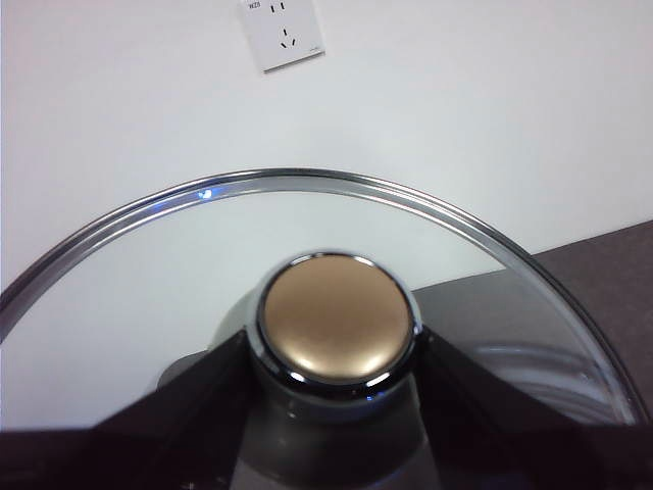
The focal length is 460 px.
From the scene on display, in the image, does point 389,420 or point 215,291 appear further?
point 215,291

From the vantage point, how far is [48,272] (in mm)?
185

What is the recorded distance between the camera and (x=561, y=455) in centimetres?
6.1

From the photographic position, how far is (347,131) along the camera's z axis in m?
0.679

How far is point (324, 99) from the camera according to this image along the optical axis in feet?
2.144

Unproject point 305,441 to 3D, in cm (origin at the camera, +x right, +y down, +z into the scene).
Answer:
(-0.7, 4.7, 11.1)

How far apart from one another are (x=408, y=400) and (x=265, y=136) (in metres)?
0.603

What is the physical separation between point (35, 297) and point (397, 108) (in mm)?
568

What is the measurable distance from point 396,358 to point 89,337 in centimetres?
73.8

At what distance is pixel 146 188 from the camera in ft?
2.304

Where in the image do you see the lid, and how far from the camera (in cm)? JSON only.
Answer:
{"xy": [440, 219], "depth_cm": 20.8}

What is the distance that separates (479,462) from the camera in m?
0.086

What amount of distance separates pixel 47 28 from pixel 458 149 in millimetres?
580

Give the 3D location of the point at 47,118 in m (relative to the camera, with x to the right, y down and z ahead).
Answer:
(-0.395, -0.175, 0.641)

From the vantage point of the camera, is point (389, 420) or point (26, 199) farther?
point (26, 199)

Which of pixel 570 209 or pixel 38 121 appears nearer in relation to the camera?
pixel 38 121

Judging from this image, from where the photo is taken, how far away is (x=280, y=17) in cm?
59.8

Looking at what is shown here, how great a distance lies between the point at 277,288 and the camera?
0.108 metres
